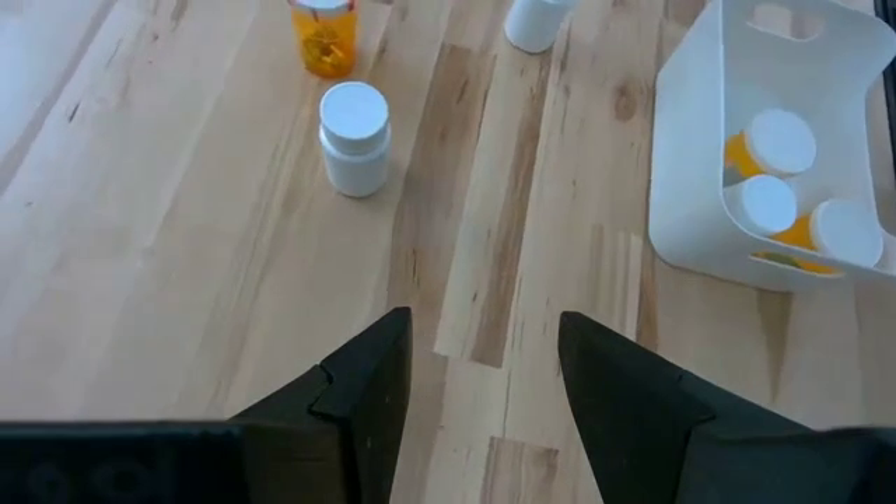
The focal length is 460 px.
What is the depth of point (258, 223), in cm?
28.5
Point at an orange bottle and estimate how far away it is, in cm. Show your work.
Location: (325, 56)
Endpoints: (297, 39), (354, 39)
Apparent span = 354 - 297 = 57 px
Actual span ~ 3.7 cm
Distance from the camera = focal length * actual span / apparent span = 460 * 3.7 / 57 = 29.9 cm
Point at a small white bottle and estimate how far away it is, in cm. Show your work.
Location: (356, 132)
Endpoints: (319, 139), (389, 139)
Apparent span = 389 - 319 = 70 px
Actual span ~ 3.8 cm
Distance from the camera = focal length * actual span / apparent span = 460 * 3.8 / 70 = 25.0 cm
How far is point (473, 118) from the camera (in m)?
0.333
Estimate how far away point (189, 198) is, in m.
0.282
